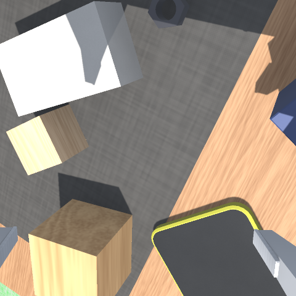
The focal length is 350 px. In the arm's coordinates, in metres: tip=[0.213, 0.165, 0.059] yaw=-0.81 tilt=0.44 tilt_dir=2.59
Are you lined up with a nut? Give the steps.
Nut: at (160, 18)
Going straight down, the gripper lands at: (204, 144)
Gap right in the image ≈ -0.029 m
Gap up in the image ≈ 0.076 m
Image right, in the arm's axes = (cos(yaw), sin(yaw)) = (cos(-0.81), sin(-0.81)) = (0.689, -0.724)
Image up, in the arm's axes = (-sin(yaw), cos(yaw)) = (0.724, 0.689)
Move = gap right · image right + gap up · image up = -0.029 · (0.689, -0.724) + 0.076 · (0.724, 0.689) = (0.035, 0.073) m
New position = tip + move = (0.213, 0.165) + (0.035, 0.073) = (0.248, 0.238) m
Distance to move = √(0.035² + 0.073²) = 0.081 m
Lined up (within 0.02 m)? 0.081 ≥ 0.02, so no
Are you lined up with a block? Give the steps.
Block: at (69, 58)
Going straight down, the gripper lands at: (204, 144)
Gap right in the image ≈ -0.078 m
Gap up in the image ≈ 0.053 m
Image right, in the arm's axes = (cos(yaw), sin(yaw)) = (cos(-0.81), sin(-0.81)) = (0.689, -0.724)
Image up, in the arm's axes = (-sin(yaw), cos(yaw)) = (0.724, 0.689)
Move = gap right · image right + gap up · image up = -0.078 · (0.689, -0.724) + 0.053 · (0.724, 0.689) = (-0.015, 0.093) m
New position = tip + move = (0.213, 0.165) + (-0.015, 0.093) = (0.198, 0.258) m
Distance to move = √((-0.015)² + 0.093²) = 0.094 m
Lined up (within 0.02 m)? 0.094 ≥ 0.02, so no
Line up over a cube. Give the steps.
Cube: at (81, 251)
Going straight down, the gripper lands at: (204, 144)
Gap right in the image ≈ -0.062 m
Gap up in the image ≈ -0.065 m
Image right, in the arm's axes = (cos(yaw), sin(yaw)) = (cos(-0.81), sin(-0.81)) = (0.689, -0.724)
Image up, in the arm's axes = (-sin(yaw), cos(yaw)) = (0.724, 0.689)
Move = gap right · image right + gap up · image up = -0.062 · (0.689, -0.724) + (-0.065) · (0.724, 0.689) = (-0.090, 0.000) m
New position = tip + move = (0.213, 0.165) + (-0.090, 0.000) = (0.123, 0.165) m
Distance to move = √((-0.090)² + 0.000²) = 0.090 m
Lined up to begin with (within 0.02 m)? 0.090 ≥ 0.02, so no
